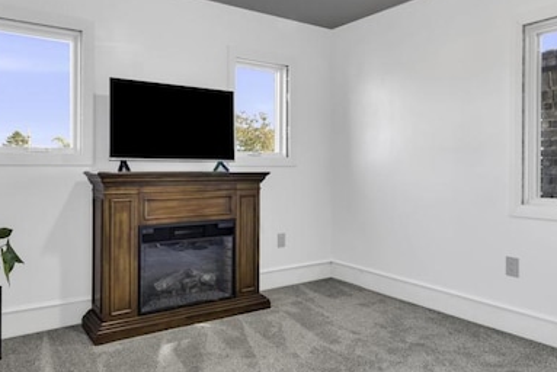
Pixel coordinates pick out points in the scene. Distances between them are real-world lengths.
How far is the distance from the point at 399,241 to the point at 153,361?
91.5 inches

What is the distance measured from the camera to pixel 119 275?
3023 millimetres

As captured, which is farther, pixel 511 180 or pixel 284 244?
pixel 284 244

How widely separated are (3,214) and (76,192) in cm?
48

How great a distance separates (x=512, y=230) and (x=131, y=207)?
8.60 feet

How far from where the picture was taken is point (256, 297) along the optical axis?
3.66 metres

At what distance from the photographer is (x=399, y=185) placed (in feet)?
13.2

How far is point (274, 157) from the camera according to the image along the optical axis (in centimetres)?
430

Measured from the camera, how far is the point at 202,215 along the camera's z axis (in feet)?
11.2

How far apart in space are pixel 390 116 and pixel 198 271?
214cm

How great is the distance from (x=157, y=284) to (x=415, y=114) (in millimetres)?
2487

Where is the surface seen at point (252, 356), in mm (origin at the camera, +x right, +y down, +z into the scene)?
(-160, 1024, 2715)

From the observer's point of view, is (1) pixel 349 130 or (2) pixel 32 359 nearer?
(2) pixel 32 359

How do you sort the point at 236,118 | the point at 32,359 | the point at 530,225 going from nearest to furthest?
the point at 32,359
the point at 530,225
the point at 236,118

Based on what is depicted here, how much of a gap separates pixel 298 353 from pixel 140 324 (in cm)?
109

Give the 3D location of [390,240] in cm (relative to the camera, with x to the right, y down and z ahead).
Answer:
(99, 49, 410)

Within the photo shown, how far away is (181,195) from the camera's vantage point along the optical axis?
3.30 meters

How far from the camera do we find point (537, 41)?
10.5 feet

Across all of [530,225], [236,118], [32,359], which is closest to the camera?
[32,359]

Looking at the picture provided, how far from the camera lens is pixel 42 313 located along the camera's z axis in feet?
10.0

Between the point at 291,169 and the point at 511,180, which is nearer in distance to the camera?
the point at 511,180

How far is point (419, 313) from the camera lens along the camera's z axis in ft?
11.8

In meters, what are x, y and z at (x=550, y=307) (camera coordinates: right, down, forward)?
(1.75, 0.79, 3.02)
